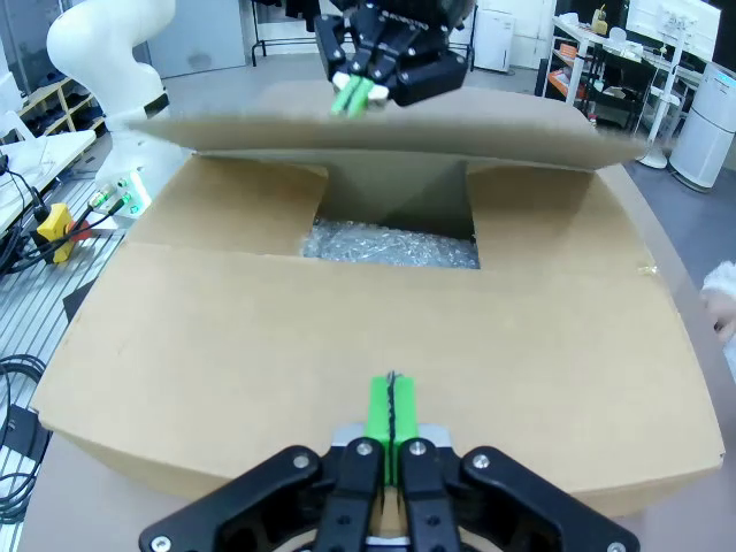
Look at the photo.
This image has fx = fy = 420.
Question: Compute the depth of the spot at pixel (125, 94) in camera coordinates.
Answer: The depth is 501 millimetres.

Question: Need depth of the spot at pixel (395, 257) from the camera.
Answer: It's roughly 260 millimetres from the lens.

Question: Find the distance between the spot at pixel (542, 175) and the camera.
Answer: The spot at pixel (542, 175) sits about 294 millimetres away.

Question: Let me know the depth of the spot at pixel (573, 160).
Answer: Estimated at 280 millimetres.

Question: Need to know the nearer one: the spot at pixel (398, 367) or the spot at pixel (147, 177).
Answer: Closer: the spot at pixel (398, 367)

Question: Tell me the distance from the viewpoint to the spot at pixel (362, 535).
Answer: Roughly 76 millimetres.

